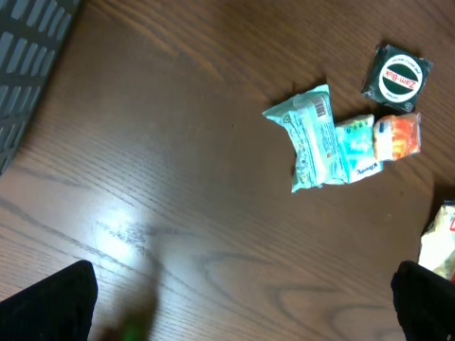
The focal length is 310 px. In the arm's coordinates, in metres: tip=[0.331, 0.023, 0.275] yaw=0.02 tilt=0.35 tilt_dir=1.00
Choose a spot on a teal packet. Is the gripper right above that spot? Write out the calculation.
Teal packet: at (301, 114)
Spot straight below the gripper: (194, 159)
Gap right in the image ≈ 0.118 m
Gap up in the image ≈ 0.055 m
Image right, in the arm's axes = (cos(yaw), sin(yaw)) = (cos(0.02), sin(0.02)) = (1.000, 0.020)
Image up, in the arm's axes = (-sin(yaw), cos(yaw)) = (-0.020, 1.000)
Move = gap right · image right + gap up · image up = 0.118 · (1.000, 0.020) + 0.055 · (-0.020, 1.000) = (0.117, 0.057) m
New position = tip + move = (0.331, 0.023) + (0.117, 0.057) = (0.448, 0.080) m
Length of the move = √(0.117² + 0.057²) = 0.130 m
Lined up (within 0.02 m)? 0.130 ≥ 0.02, so no
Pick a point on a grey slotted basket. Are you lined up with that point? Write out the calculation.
Grey slotted basket: at (0, 36)
Spot straight below the gripper: (194, 159)
Gap right in the image ≈ -0.131 m
Gap up in the image ≈ 0.102 m
Image right, in the arm's axes = (cos(yaw), sin(yaw)) = (cos(0.02), sin(0.02)) = (1.000, 0.020)
Image up, in the arm's axes = (-sin(yaw), cos(yaw)) = (-0.020, 1.000)
Move = gap right · image right + gap up · image up = -0.131 · (1.000, 0.020) + 0.102 · (-0.020, 1.000) = (-0.133, 0.099) m
New position = tip + move = (0.331, 0.023) + (-0.133, 0.099) = (0.198, 0.122) m
Length of the move = √((-0.133)² + 0.099²) = 0.166 m
Lined up (within 0.02 m)? 0.166 ≥ 0.02, so no
